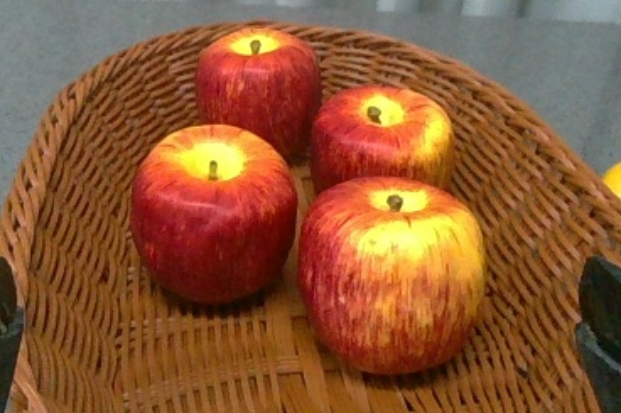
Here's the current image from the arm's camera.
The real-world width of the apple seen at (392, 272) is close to 6.5 cm.
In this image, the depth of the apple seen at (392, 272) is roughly 22.3 cm.
